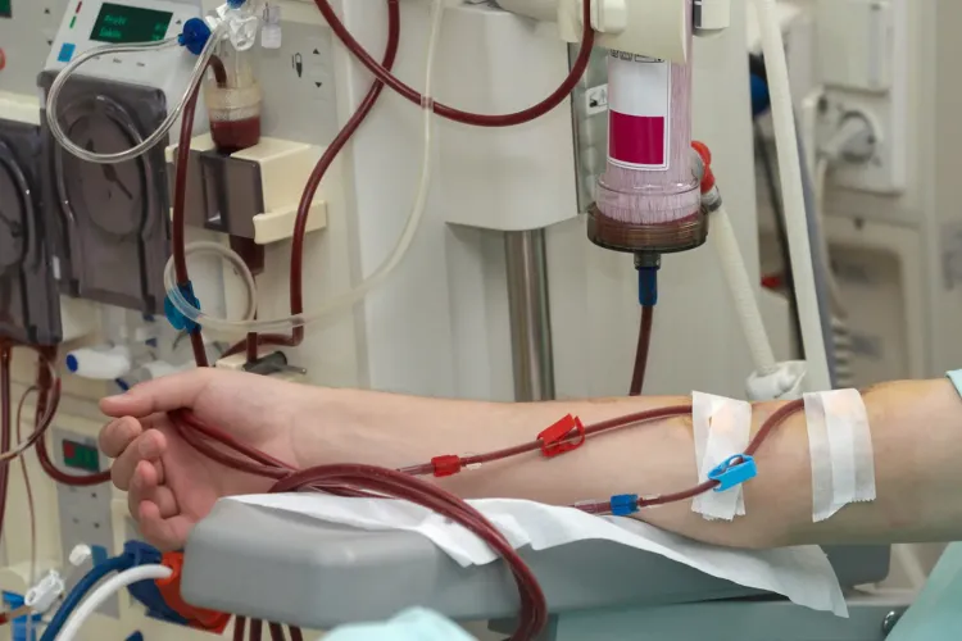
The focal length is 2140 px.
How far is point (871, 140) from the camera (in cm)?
191.5
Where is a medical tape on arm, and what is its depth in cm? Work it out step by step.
Pixel: (717, 449)
Opposite edges: (718, 519), (720, 396)
Size in pixels = √((720 − 718)² + (519 − 396)²) = 123 px
Actual size ≈ 8.4 cm
Depth = focal length × actual size ÷ size in pixels = 2140 × 8.4 ÷ 123 = 146.1 cm
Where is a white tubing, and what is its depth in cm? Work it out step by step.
Pixel: (742, 290)
Opposite edges: (716, 212), (767, 372)
Size in pixels = √((767 − 716)² + (372 − 212)²) = 168 px
Actual size ≈ 13.2 cm
Depth = focal length × actual size ÷ size in pixels = 2140 × 13.2 ÷ 168 = 168.1 cm
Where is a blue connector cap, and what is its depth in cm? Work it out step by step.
Pixel: (149, 586)
Opposite edges: (132, 541), (167, 622)
Size in pixels = √((167 − 132)² + (622 − 541)²) = 88 px
Actual size ≈ 7.1 cm
Depth = focal length × actual size ÷ size in pixels = 2140 × 7.1 ÷ 88 = 172.7 cm
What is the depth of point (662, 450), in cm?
149.8
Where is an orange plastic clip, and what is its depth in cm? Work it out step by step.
Pixel: (181, 605)
Opposite edges: (163, 557), (216, 633)
Size in pixels = √((216 − 163)² + (633 − 557)²) = 93 px
Actual size ≈ 7.5 cm
Depth = focal length × actual size ÷ size in pixels = 2140 × 7.5 ÷ 93 = 172.6 cm
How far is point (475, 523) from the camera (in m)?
1.365
